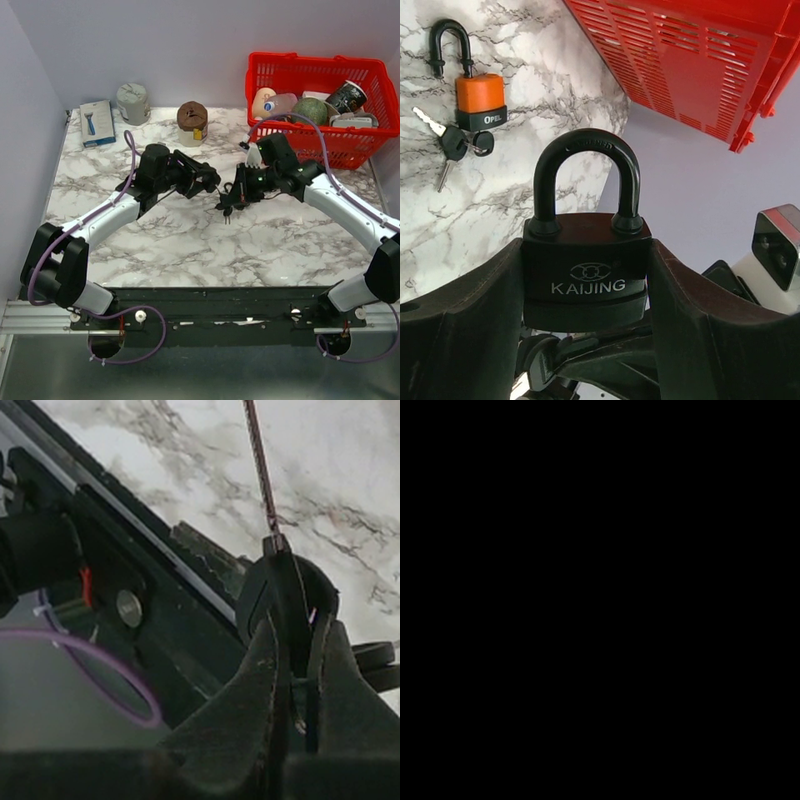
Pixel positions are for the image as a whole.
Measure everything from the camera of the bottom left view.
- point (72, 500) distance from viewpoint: 55 centimeters
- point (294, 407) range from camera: 35 centimeters
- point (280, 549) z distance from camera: 16 centimeters
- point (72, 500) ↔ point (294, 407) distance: 25 centimeters
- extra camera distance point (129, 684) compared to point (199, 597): 10 centimeters
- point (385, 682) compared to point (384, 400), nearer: point (385, 682)
